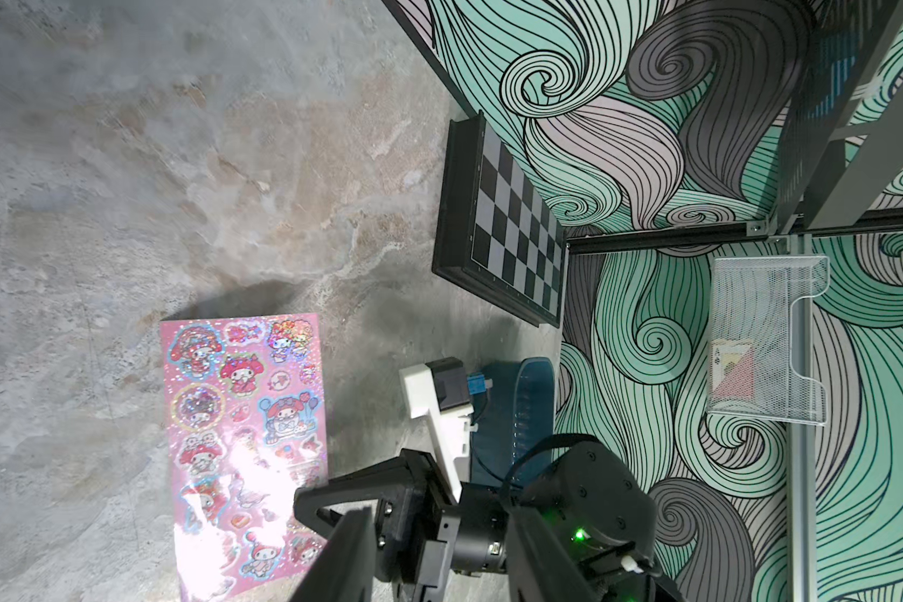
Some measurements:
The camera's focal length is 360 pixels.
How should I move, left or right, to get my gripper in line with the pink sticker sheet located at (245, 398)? Left.
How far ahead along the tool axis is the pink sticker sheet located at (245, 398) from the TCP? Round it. 12cm.
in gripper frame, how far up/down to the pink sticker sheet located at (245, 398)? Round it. Down 5cm.
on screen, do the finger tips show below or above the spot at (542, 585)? Above.
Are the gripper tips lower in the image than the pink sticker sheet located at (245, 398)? Yes.
